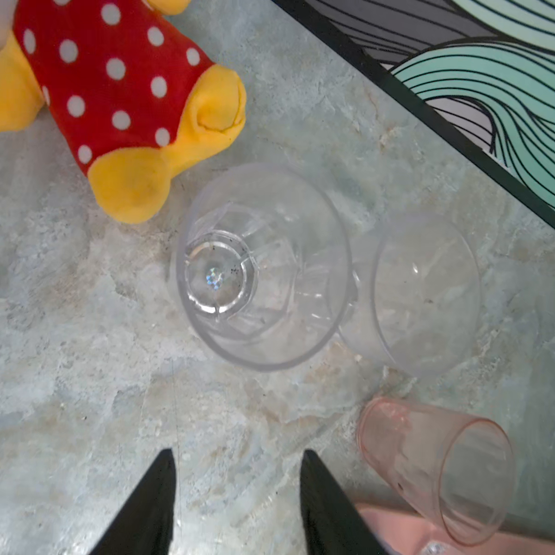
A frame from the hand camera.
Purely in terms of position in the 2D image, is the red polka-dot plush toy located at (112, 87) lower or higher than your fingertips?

higher

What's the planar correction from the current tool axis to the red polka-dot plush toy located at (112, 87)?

left by 5.5 cm / up by 9.9 cm

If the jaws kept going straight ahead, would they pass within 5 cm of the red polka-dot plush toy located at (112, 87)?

no

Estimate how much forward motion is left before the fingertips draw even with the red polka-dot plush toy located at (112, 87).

10.4 cm

